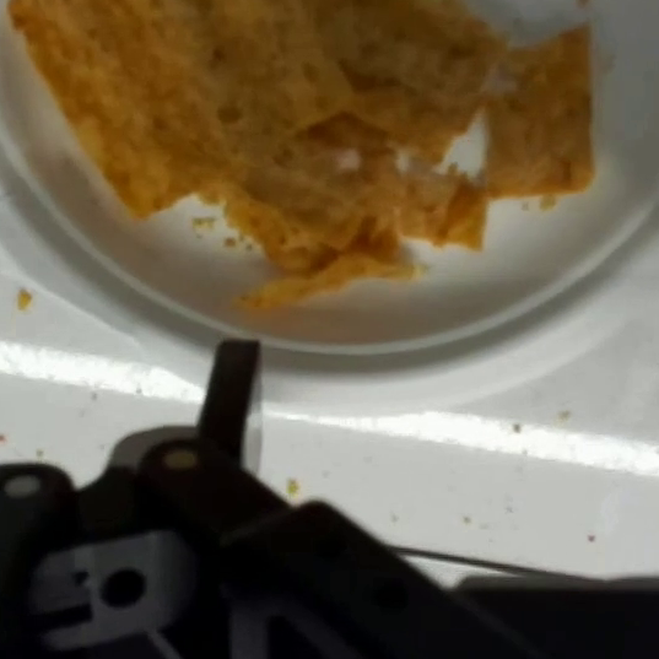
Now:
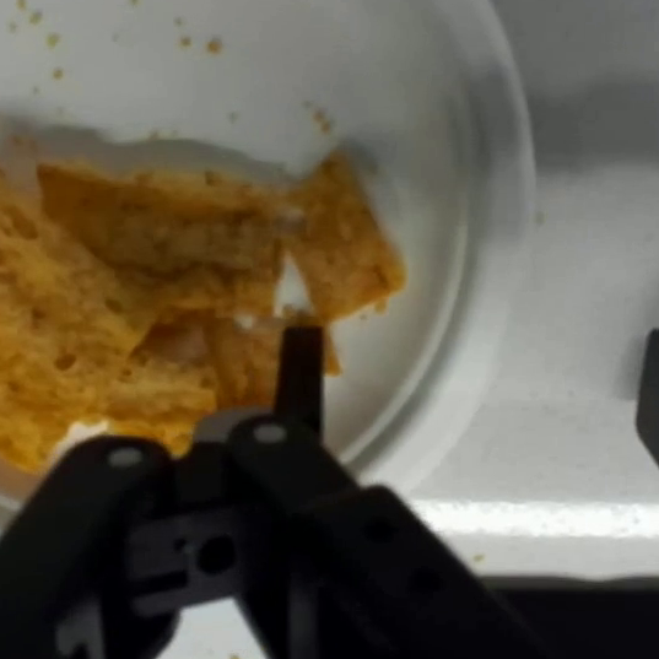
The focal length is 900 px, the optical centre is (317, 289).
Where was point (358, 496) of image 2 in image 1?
on the gripper
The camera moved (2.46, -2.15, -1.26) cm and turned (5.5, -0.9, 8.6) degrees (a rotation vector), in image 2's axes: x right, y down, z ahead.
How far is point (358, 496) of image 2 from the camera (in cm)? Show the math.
Match in image 1: it moves with the camera, so can't triangulate
Estimated depth ≈ 10.2 cm
